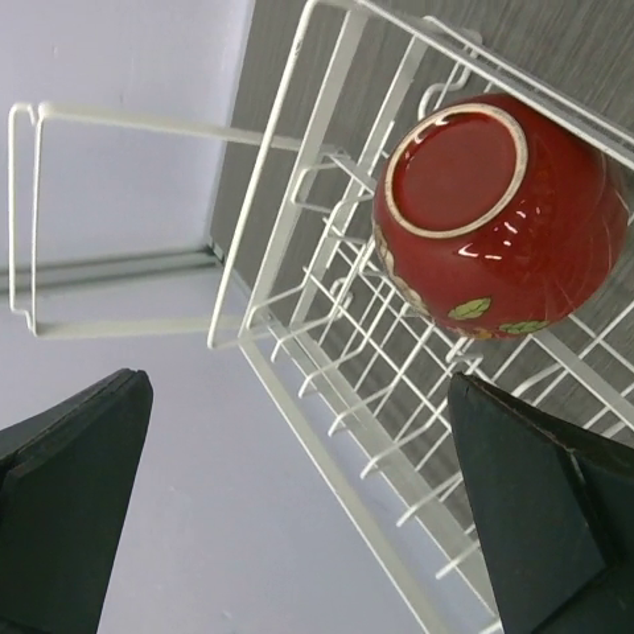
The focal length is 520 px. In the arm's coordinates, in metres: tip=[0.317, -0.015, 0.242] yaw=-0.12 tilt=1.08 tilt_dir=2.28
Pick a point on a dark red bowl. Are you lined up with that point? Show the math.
Dark red bowl: at (501, 214)
Going straight down, the gripper lands at: (536, 320)
Error right in the image: about -0.002 m
Error up in the image: about 0.046 m
Image right, in the arm's axes = (cos(yaw), sin(yaw)) = (cos(-0.12), sin(-0.12)) = (0.993, -0.120)
Image up, in the arm's axes = (-sin(yaw), cos(yaw)) = (0.120, 0.993)
Move = error right * image right + error up * image up = -0.002 * (0.993, -0.120) + 0.046 * (0.120, 0.993) = (0.004, 0.046) m
New position = tip + move = (0.317, -0.015) + (0.004, 0.046) = (0.321, 0.031) m
Distance to move = sqrt(0.004^2 + 0.046^2) = 0.046 m
Lined up (within 0.02 m)? 0.046 >= 0.02, so no
